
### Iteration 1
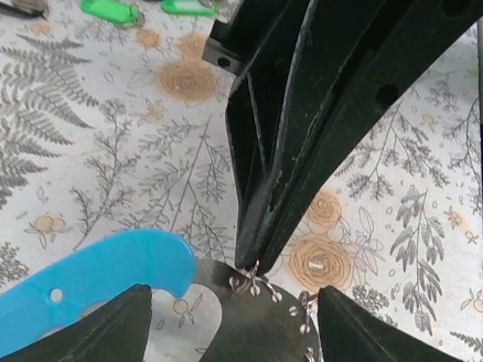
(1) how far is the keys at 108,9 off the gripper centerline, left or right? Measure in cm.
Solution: 10.5 centimeters left

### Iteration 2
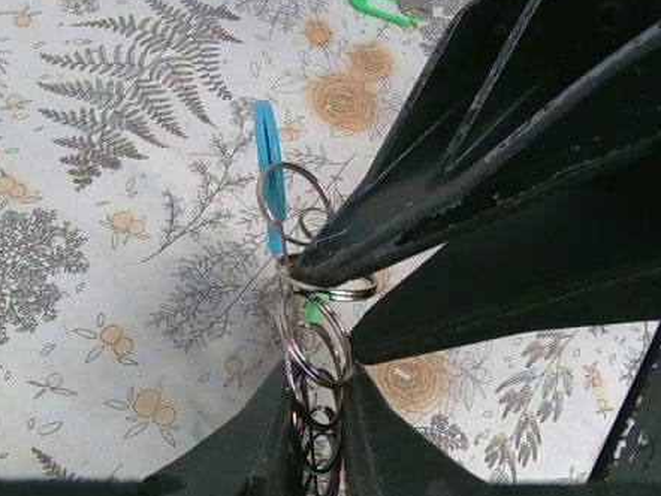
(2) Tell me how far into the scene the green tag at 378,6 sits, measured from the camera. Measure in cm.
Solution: Approx. 39.1 centimeters
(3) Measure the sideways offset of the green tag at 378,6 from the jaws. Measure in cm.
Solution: 3.6 centimeters right

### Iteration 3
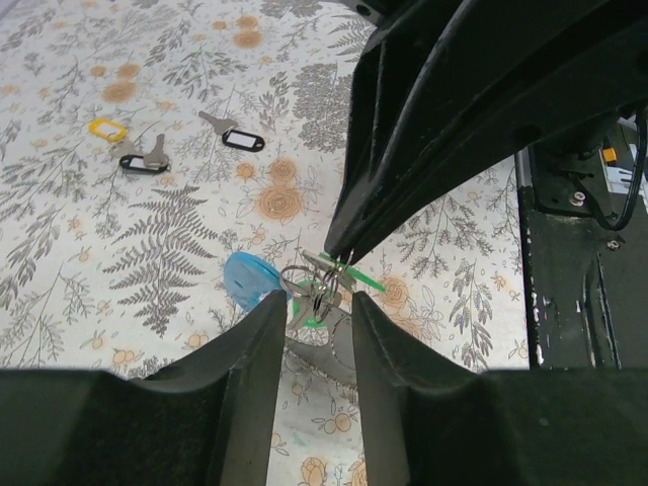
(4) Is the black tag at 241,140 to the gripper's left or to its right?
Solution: Left
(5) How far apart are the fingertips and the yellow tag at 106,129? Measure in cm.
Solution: Approx. 40.6 centimeters

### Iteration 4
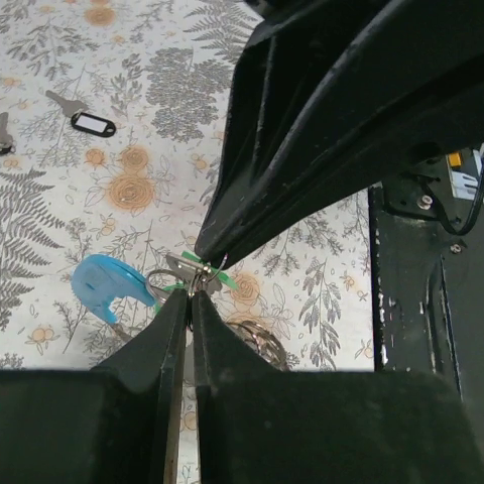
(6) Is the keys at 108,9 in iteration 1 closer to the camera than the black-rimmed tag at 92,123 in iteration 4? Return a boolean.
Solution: True
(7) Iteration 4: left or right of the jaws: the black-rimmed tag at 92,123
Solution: Left
